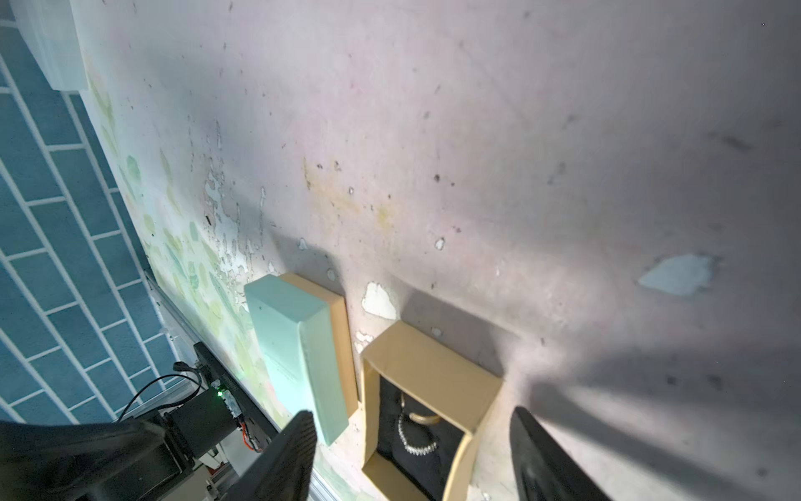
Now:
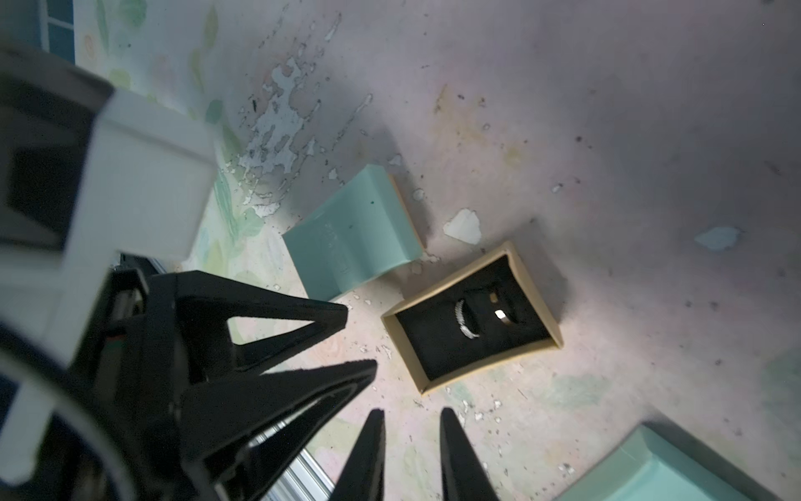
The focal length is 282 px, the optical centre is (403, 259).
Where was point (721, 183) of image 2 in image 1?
[645, 188]
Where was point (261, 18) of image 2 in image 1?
[182, 146]
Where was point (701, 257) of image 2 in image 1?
[659, 307]
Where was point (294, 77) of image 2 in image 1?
[217, 189]
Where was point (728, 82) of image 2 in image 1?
[587, 31]
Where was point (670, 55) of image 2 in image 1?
[491, 29]
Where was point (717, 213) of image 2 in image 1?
[657, 236]
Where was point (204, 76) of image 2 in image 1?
[177, 205]
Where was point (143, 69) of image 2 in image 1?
[153, 210]
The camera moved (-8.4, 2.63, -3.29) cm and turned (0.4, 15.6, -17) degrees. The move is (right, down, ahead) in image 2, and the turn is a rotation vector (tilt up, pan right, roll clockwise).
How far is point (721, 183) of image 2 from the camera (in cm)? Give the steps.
Same point in image 1: (645, 188)
Lens distortion: small
With the camera's turn undone = (645, 188) rotated by (-0.4, -15.6, 17) degrees = (543, 253)
Shift in x = 543 - 721 = -178 px
Pixels from centre = 543 - 403 = 140 px
Depth = (focal length · move right - pixels from centre · move ahead) / shift = (282 · (-8.4) - 140 · (-3.29)) / (-178) = (-2368.8 - (-460.6)) / (-178) = -1908.2 / (-178) = 10.7 cm
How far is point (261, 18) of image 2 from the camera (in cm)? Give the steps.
Same point in image 1: (182, 146)
Lens distortion: small, but non-square pixels can throw off triangulation
Depth ≈ 19.1 cm
